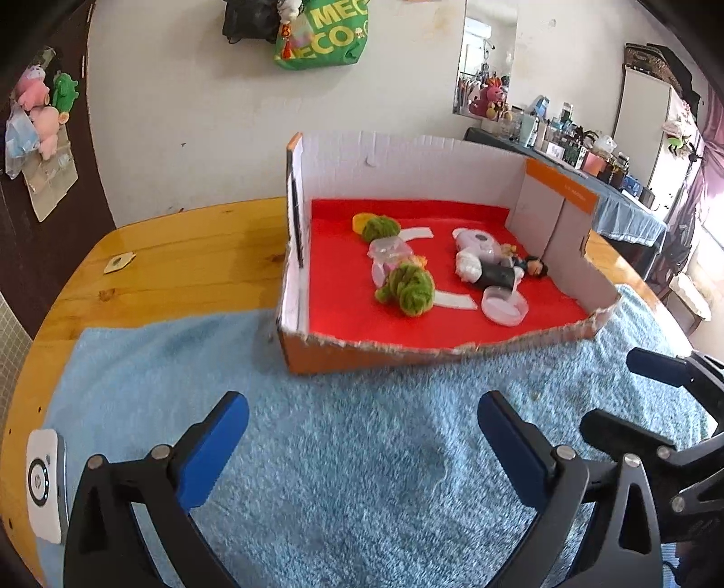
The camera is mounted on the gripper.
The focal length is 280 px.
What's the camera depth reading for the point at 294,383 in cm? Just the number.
16.7
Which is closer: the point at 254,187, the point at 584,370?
point at 584,370
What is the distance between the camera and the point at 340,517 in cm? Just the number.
11.2
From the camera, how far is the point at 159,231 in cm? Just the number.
31.5
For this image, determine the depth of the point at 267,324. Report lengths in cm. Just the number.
20.0
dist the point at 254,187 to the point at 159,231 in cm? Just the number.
93.1
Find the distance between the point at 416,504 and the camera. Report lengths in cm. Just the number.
11.9
